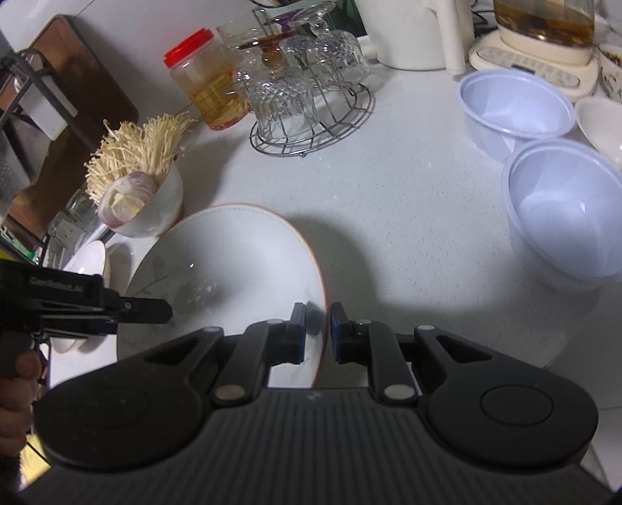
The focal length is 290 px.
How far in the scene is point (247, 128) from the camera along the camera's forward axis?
1.329ft

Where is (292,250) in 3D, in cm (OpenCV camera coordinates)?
(-1.4, 0.8, 17.7)

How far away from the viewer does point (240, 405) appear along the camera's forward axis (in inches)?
2.05

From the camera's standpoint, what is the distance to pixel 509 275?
0.538ft

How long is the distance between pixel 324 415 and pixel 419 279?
158 mm

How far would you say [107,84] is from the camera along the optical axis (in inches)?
12.94

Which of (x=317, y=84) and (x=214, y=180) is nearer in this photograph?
(x=317, y=84)

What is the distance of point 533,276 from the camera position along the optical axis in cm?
15.2

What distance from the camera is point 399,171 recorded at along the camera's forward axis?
251mm

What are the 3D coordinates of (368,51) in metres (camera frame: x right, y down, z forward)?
(0.080, -0.281, 0.360)

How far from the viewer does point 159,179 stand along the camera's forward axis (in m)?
0.28

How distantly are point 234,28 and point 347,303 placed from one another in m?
0.44

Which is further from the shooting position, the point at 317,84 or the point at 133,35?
the point at 133,35

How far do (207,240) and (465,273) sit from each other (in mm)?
189

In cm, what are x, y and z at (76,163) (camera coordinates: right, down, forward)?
(-41.6, -13.1, 36.1)

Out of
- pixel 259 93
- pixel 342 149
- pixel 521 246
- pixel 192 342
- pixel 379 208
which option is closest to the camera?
pixel 192 342

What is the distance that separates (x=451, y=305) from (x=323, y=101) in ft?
0.81

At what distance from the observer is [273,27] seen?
286mm

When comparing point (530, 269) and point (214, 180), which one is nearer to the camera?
point (530, 269)

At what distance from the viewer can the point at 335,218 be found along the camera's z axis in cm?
24.7

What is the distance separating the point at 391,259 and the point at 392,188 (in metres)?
0.07

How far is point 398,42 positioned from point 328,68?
0.13m

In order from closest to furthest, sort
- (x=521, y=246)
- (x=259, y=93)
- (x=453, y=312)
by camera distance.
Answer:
(x=521, y=246), (x=453, y=312), (x=259, y=93)
